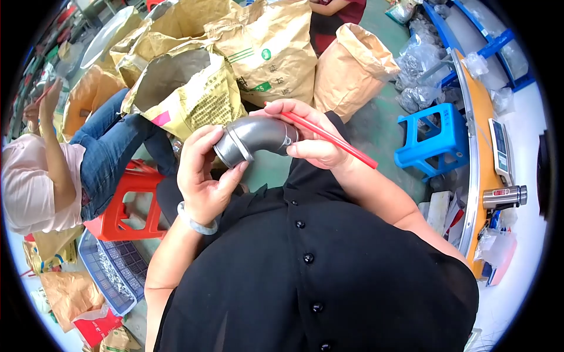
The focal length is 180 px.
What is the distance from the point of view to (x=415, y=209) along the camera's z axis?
0.849 ft

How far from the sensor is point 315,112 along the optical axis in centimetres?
21.9

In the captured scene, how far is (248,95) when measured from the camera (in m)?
0.74

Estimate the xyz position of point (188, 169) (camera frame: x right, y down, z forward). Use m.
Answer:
(-0.094, -0.007, 0.177)

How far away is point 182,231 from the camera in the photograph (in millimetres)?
220

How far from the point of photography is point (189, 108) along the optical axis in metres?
0.44

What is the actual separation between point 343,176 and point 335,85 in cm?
58.7

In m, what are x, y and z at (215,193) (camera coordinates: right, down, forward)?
(-0.072, 0.020, 0.204)

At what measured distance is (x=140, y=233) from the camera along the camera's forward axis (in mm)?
699

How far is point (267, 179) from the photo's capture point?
3.084ft

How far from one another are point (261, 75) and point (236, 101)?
0.491ft

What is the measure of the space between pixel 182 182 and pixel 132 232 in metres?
0.88

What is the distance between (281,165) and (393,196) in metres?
0.75

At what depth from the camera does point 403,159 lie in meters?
0.96

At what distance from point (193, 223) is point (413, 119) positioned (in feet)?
4.08

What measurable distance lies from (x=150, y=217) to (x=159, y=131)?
1.437 ft

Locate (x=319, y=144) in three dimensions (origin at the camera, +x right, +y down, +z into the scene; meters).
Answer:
(0.053, -0.038, 0.211)

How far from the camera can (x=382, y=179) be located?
26.1cm
